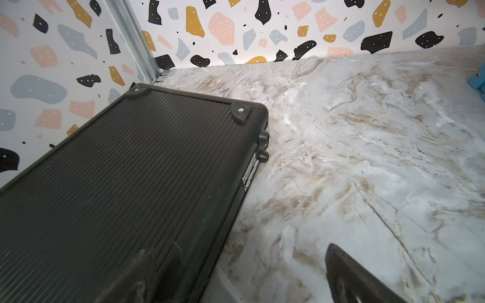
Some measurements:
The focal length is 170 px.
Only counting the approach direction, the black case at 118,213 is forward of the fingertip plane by 0.034 m.
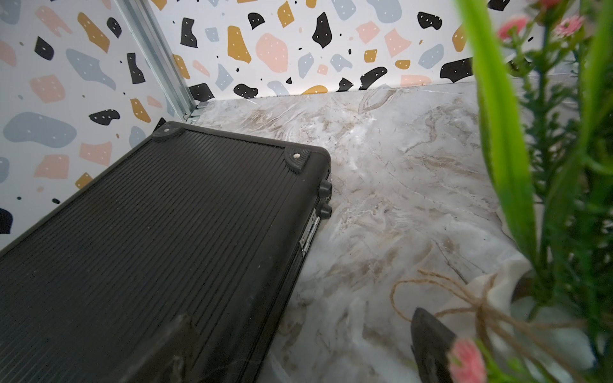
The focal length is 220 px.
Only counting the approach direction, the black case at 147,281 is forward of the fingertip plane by 0.035 m.
